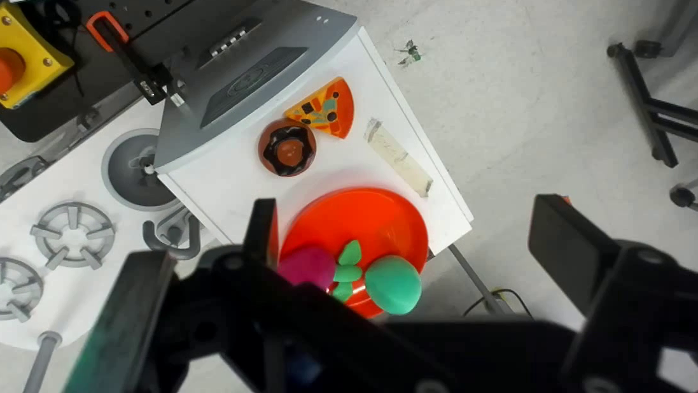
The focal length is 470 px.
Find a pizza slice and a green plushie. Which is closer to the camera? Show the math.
Pizza slice: at (326, 107), depth: about 47.1 cm
Green plushie: at (392, 285), depth: about 53.2 cm
Compare the depths: 47.1 < 53.2
Closer to the camera: pizza slice
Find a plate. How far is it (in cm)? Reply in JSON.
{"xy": [361, 209], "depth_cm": 54.0}
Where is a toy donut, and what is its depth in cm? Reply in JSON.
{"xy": [287, 148], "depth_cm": 46.7}
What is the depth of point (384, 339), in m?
0.082
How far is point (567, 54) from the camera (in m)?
1.485
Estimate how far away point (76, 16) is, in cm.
48.6
